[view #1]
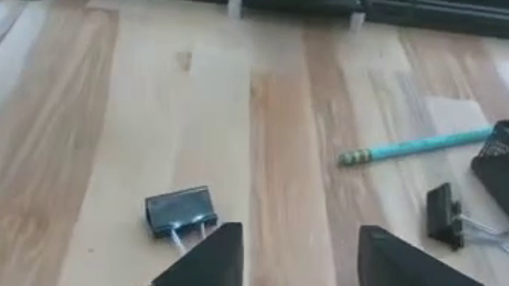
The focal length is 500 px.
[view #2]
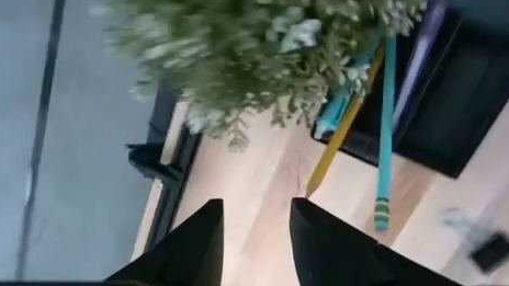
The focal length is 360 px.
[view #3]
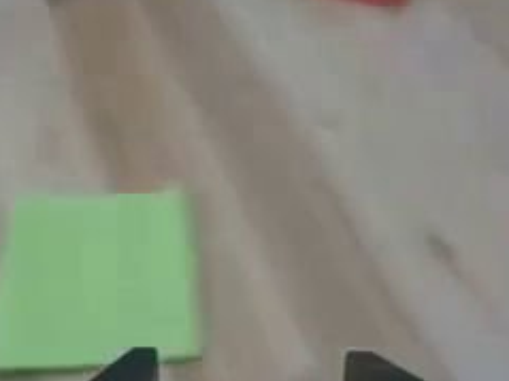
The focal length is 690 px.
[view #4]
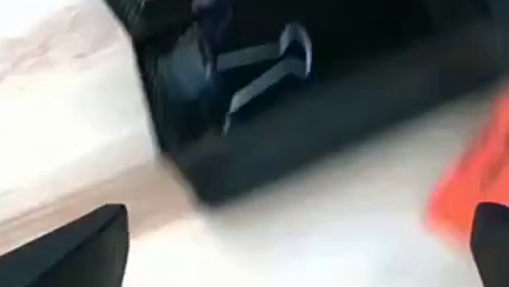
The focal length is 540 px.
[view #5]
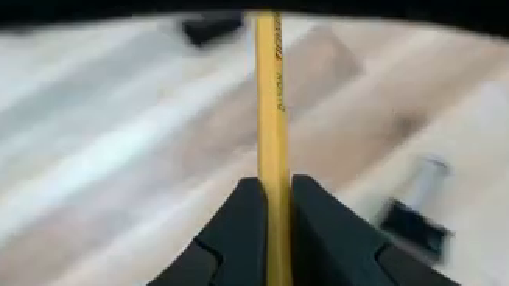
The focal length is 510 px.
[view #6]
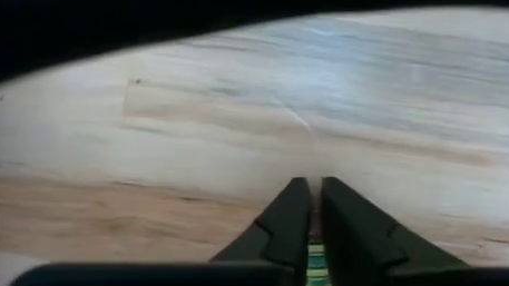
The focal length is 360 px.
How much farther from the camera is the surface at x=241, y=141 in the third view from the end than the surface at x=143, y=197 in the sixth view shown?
42 millimeters
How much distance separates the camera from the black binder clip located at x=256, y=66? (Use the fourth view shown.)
191 millimeters
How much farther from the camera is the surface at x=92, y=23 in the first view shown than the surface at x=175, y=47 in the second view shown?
211 millimeters
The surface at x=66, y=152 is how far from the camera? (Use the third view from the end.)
215 millimeters
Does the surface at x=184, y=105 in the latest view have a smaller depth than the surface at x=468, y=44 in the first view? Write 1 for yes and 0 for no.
1
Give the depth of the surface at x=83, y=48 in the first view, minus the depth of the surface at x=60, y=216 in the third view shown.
96 millimeters
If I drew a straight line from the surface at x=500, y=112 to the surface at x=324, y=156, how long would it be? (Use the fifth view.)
107 millimeters
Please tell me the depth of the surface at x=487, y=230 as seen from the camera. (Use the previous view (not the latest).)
261 millimeters
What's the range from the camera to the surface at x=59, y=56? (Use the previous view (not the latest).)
262 millimeters
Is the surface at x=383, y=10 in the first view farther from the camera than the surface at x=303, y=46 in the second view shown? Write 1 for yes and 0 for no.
1
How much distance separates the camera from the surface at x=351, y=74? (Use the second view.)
211 millimeters
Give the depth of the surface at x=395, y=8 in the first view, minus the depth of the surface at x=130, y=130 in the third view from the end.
236 millimeters
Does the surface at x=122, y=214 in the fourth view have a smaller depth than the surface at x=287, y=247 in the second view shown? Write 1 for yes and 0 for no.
1
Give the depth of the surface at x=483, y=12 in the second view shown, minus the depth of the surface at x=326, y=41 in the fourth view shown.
87 millimeters
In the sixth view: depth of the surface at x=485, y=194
101 millimeters
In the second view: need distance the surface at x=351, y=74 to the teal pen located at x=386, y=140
48 millimeters
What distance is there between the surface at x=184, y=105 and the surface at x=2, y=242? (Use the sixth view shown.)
69 millimeters
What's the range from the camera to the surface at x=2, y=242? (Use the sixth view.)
115 millimeters
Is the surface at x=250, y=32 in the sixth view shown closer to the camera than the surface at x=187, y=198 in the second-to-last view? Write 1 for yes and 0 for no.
1
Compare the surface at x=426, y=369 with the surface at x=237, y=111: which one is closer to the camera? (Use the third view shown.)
The surface at x=426, y=369
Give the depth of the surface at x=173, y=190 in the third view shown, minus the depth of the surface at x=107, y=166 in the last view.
160 millimeters
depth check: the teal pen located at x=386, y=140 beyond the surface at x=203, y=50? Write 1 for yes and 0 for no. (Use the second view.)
1
